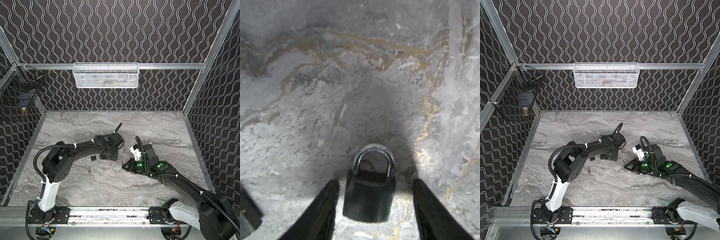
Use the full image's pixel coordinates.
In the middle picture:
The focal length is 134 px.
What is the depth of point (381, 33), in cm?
7.5
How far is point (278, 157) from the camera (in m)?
0.093
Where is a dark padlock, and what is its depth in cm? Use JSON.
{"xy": [368, 199], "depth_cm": 8.4}
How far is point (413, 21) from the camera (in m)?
0.074
